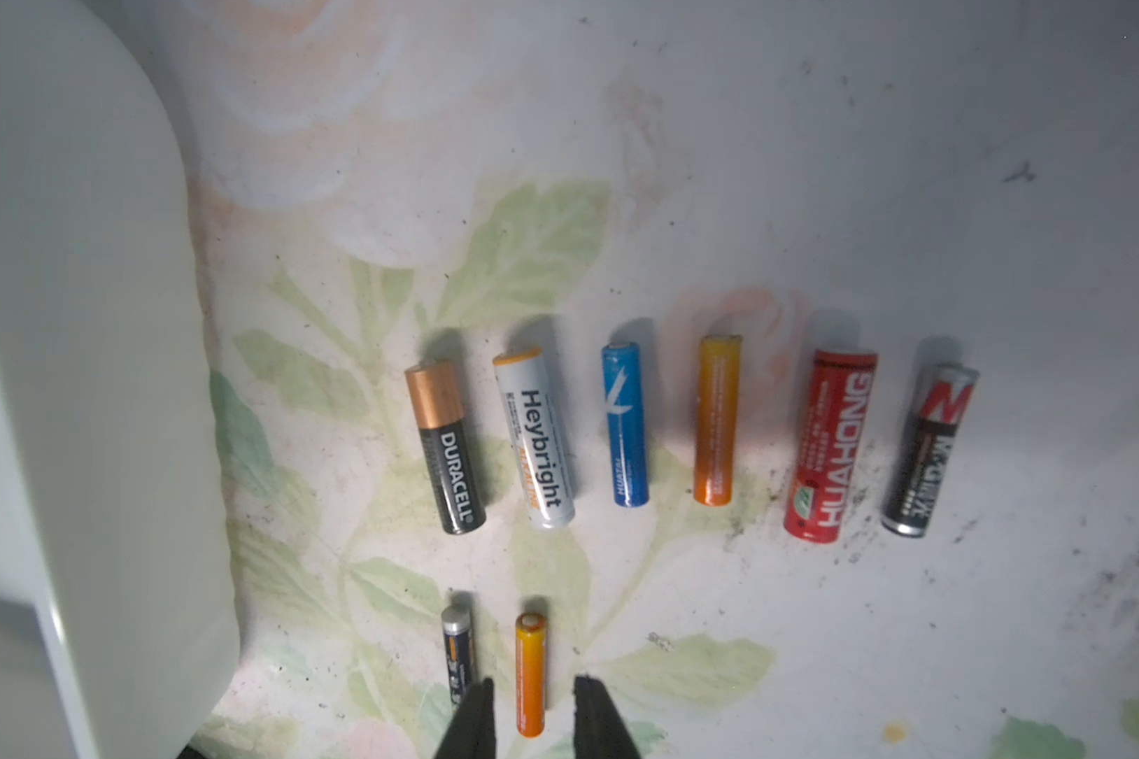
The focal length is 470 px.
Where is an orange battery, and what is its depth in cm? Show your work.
Position in the image: (532, 672)
Edge pixels: (531, 611), (531, 737)
Span in the image = 737 - 611 = 126 px
Actual span ~ 4.5 cm
Depth = focal length * actual span / span in the image = 470 * 4.5 / 126 = 16.8 cm
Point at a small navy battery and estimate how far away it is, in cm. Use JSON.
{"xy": [458, 651], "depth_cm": 16.1}
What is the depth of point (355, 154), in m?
0.127
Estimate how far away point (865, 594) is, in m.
0.143
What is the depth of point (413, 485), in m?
0.154
